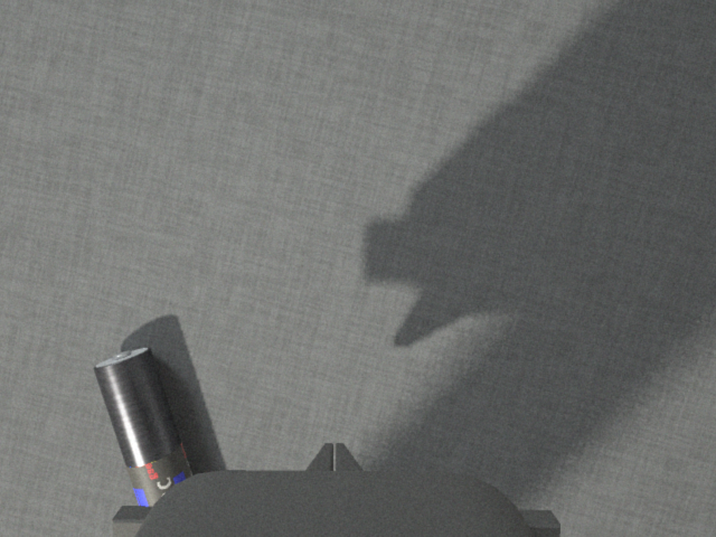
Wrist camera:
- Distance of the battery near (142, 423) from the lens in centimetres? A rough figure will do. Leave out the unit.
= 18
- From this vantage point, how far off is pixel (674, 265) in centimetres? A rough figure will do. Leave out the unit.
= 20
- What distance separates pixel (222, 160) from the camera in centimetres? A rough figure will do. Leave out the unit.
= 19
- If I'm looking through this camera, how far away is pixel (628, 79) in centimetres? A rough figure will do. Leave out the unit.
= 19
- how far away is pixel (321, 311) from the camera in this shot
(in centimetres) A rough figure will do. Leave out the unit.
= 20
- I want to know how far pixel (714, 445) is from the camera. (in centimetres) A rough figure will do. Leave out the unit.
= 20
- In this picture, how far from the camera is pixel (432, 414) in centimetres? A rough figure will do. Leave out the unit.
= 20
